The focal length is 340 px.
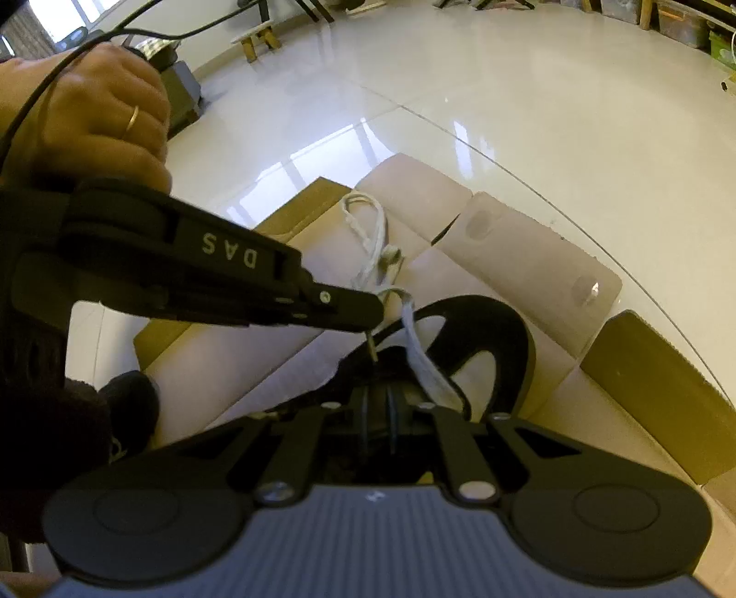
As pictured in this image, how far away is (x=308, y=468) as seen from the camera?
0.207ft

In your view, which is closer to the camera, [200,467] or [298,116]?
[200,467]

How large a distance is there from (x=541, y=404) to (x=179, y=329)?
35.5 centimetres

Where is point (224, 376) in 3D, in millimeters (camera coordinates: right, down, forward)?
(-142, 60, 289)

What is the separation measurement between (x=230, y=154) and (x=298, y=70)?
0.491 meters

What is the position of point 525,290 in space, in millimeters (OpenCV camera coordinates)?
(103, -14, 231)

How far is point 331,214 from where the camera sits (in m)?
0.358

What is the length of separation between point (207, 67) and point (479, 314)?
286.0 cm

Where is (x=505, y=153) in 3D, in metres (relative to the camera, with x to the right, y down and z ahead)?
(0.141, -0.176, 0.341)

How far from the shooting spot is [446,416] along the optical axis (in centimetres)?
9.1

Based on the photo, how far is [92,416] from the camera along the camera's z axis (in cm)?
21.3

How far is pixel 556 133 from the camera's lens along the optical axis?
1.105ft

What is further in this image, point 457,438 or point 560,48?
point 560,48

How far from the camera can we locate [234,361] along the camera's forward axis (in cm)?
29.4

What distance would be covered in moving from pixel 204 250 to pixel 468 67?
0.634 metres

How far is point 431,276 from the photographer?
275mm

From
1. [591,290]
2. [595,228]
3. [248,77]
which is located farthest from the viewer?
[248,77]

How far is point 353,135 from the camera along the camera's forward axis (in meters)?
0.461

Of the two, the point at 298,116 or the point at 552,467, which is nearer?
the point at 552,467

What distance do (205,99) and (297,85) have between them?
74.8 centimetres

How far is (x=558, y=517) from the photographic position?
0.151 feet

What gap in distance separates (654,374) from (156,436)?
1.334 ft

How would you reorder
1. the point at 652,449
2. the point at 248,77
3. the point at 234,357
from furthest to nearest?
the point at 248,77 > the point at 234,357 > the point at 652,449
